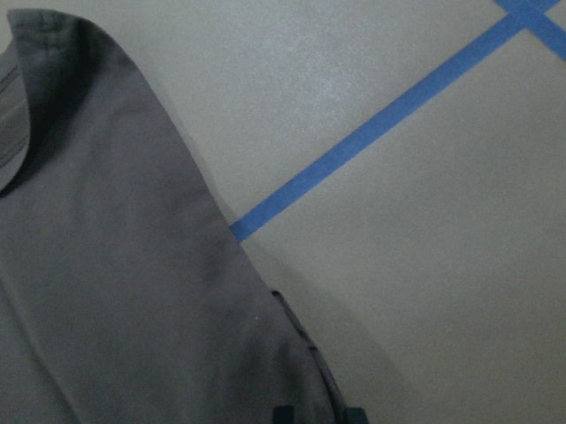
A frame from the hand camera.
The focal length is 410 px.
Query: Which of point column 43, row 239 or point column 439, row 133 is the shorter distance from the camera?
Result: Closer: point column 439, row 133
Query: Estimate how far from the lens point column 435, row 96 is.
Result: The depth is 7.4 in.
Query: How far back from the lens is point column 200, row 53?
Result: Maybe 9.0 in.
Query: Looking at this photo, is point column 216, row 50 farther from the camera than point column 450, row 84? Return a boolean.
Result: True
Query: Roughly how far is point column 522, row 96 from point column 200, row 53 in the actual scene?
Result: Close to 6.4 in.
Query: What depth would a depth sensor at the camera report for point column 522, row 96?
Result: Close to 6.9 in.
